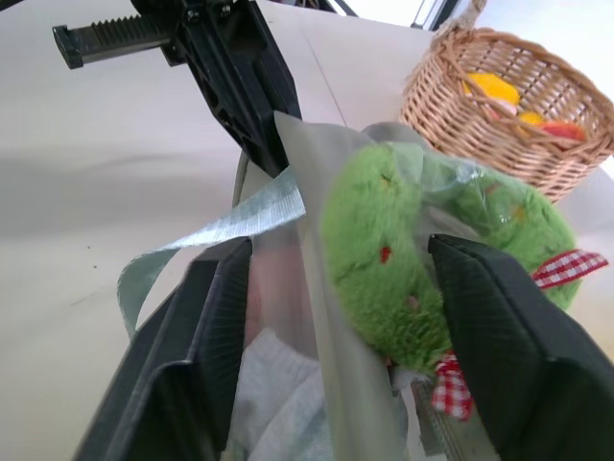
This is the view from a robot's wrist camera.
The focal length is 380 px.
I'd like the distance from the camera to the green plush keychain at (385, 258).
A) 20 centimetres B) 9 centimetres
B

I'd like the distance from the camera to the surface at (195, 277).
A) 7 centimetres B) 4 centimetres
A

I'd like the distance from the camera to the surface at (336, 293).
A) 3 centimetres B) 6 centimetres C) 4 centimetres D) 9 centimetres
D

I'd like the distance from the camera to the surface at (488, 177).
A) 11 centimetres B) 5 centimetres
A

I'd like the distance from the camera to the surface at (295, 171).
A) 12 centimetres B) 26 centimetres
A

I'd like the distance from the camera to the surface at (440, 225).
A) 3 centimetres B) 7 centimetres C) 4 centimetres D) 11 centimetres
D

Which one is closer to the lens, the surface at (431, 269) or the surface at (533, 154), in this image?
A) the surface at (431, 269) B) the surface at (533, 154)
A

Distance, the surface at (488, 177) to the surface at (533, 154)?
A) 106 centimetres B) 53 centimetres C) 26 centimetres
C

